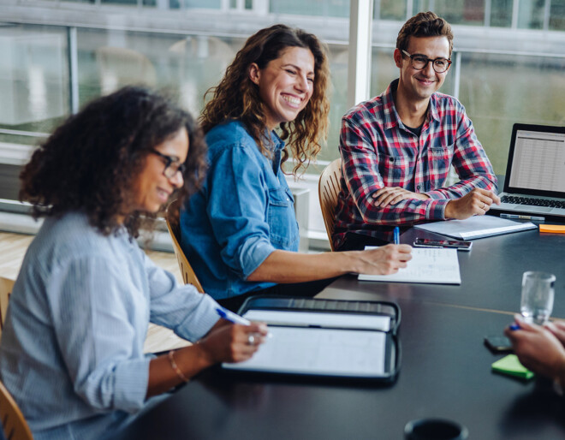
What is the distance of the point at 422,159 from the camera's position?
8.68ft

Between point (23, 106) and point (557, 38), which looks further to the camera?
point (23, 106)

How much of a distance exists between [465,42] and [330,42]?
772mm

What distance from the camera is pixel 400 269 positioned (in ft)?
5.97

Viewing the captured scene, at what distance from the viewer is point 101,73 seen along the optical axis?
14.6 feet

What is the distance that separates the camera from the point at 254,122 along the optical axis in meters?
1.97

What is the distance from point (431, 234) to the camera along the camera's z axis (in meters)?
2.20

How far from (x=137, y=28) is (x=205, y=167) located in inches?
119

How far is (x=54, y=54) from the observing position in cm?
451

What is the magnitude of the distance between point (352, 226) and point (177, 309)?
1.25m

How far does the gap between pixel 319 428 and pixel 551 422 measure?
1.20 feet

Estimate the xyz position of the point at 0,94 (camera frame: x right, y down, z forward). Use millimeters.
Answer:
(-1987, -884, 4754)

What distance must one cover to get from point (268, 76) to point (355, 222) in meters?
0.80

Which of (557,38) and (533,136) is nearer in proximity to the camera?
(533,136)

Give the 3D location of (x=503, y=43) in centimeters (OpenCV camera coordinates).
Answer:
(123, -98, 376)

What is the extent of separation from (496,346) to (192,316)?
639mm

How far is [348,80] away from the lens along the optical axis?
3.77m

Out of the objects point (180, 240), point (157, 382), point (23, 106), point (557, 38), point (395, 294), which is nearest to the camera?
point (157, 382)

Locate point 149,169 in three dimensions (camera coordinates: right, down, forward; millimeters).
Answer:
(-247, -93, 1254)

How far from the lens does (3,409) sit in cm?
113

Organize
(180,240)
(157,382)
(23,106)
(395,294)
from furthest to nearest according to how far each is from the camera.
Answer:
(23,106)
(180,240)
(395,294)
(157,382)

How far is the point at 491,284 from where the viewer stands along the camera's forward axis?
173 cm

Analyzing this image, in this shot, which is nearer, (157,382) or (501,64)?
(157,382)
